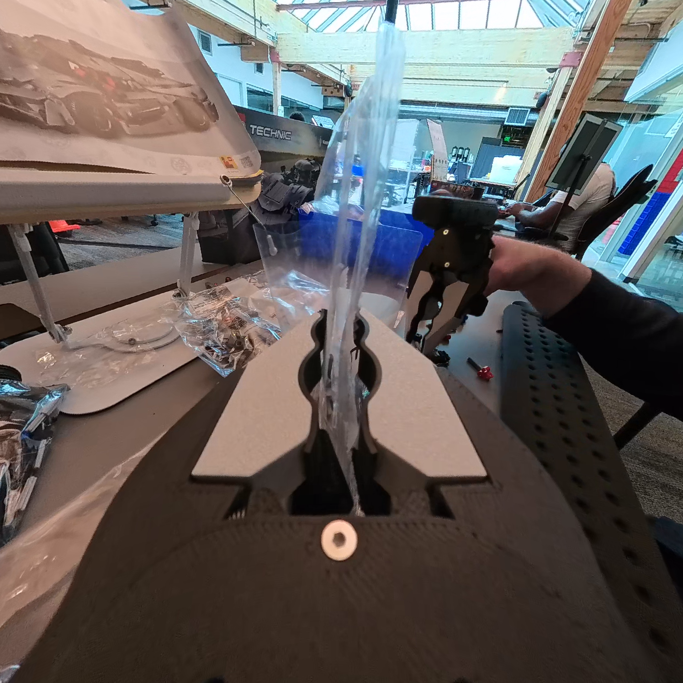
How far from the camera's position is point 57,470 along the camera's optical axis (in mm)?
207

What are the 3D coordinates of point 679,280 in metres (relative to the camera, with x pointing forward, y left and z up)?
(3.128, -3.687, 0.670)

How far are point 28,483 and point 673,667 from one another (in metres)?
0.383

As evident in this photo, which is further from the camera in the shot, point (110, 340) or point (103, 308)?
point (103, 308)

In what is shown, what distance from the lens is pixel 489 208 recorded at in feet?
1.020

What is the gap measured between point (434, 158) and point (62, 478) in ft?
7.897

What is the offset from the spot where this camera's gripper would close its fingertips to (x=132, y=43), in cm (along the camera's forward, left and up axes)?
(13.6, 21.0, 28.4)

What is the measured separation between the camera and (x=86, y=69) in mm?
244

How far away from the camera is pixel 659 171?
366.6 centimetres

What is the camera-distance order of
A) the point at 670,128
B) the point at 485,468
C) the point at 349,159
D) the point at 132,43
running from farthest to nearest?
the point at 670,128 → the point at 132,43 → the point at 349,159 → the point at 485,468

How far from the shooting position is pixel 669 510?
3.361ft

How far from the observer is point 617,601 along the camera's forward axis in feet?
0.533

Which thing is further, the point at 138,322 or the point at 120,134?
the point at 138,322

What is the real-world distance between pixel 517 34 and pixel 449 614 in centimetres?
788.0

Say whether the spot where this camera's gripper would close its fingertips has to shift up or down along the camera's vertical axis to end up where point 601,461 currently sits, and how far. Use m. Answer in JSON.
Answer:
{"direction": "down", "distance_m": 0.118}

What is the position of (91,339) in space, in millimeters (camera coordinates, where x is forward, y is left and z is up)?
(313, 273, 3)

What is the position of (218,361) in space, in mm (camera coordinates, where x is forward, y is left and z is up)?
(285, 122, -20)

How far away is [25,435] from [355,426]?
9.94 inches

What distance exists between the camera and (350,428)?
0.132m

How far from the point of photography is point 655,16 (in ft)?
14.392

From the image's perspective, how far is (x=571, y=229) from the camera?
1.720 m

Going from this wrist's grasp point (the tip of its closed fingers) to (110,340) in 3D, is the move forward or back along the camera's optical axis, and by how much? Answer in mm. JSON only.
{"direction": "forward", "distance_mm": 167}

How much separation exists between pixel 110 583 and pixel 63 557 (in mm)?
188

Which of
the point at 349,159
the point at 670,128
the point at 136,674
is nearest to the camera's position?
the point at 136,674

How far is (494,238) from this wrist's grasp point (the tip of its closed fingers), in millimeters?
301

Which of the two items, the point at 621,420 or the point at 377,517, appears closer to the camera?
the point at 377,517

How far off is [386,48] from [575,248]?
227.8 cm
